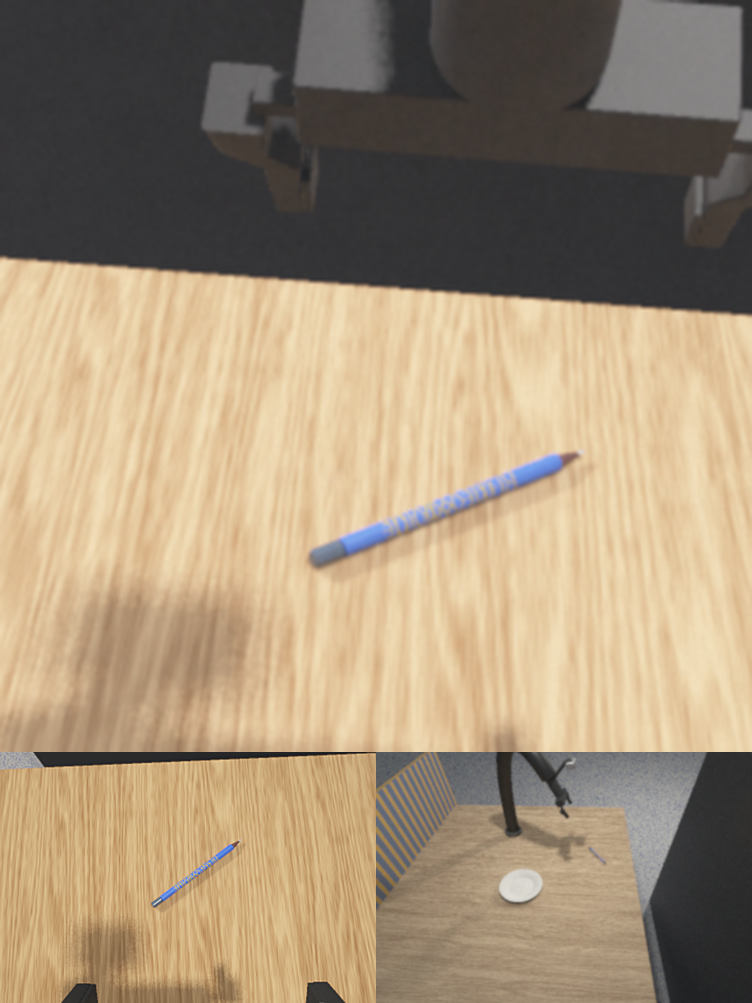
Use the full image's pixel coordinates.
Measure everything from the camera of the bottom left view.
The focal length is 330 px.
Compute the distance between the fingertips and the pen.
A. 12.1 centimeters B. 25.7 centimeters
B
